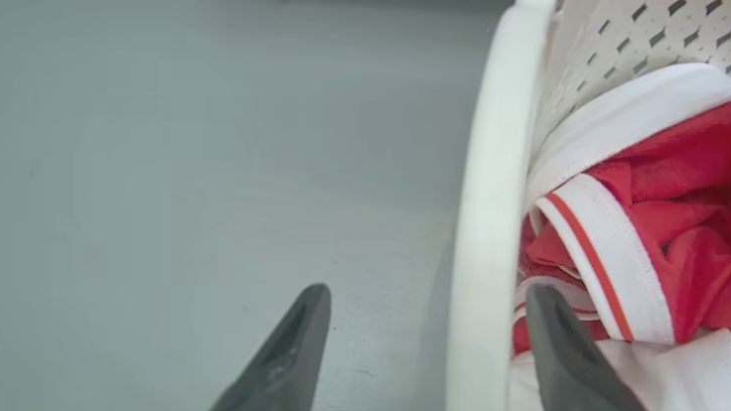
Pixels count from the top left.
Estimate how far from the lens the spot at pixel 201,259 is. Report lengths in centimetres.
25.1 centimetres.
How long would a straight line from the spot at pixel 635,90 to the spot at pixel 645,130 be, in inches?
0.5 inches.
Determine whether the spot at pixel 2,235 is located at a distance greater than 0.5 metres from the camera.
No.
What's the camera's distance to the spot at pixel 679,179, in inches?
6.1 inches.
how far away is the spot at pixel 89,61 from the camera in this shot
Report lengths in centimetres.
28.9 centimetres.
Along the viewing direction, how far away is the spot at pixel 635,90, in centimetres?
16.1 centimetres.
